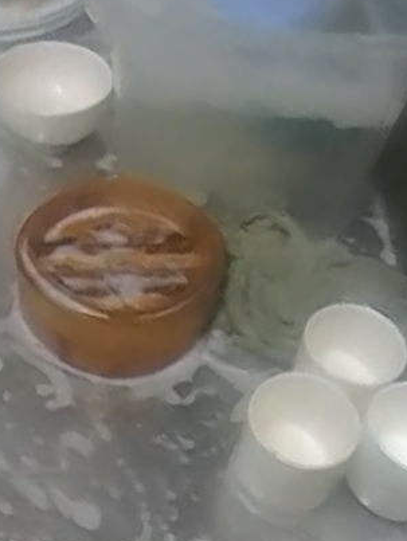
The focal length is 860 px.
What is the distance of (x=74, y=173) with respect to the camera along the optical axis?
0.75 meters

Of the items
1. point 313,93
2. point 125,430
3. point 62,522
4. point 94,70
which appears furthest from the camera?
point 94,70

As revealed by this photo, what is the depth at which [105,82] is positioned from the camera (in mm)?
772

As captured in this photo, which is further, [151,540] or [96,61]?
[96,61]

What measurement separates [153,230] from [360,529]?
25.8 centimetres

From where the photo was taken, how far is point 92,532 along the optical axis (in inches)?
20.52

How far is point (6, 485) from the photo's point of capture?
1.764ft

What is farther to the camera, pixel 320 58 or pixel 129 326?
pixel 320 58

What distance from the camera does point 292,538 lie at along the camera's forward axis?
0.54 meters

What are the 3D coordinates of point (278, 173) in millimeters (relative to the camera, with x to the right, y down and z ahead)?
(59, -77, 695)

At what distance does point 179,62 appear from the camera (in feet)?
2.26

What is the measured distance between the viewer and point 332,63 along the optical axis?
625 millimetres

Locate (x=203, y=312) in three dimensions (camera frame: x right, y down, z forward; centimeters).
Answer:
(0.0, 3.0, 61.3)

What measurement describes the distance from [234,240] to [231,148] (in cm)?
7.2

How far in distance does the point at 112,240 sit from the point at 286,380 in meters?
0.18

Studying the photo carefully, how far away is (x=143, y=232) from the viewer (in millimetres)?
653

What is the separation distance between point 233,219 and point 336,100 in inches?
4.70

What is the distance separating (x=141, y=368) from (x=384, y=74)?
0.873 ft

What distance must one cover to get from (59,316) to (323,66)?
261 mm

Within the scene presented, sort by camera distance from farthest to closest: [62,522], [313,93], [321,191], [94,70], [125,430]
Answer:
[94,70], [321,191], [313,93], [125,430], [62,522]

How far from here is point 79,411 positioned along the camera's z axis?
1.915 feet

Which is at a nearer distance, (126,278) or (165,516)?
(165,516)

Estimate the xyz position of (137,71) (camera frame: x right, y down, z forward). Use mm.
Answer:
(-54, -161, 694)
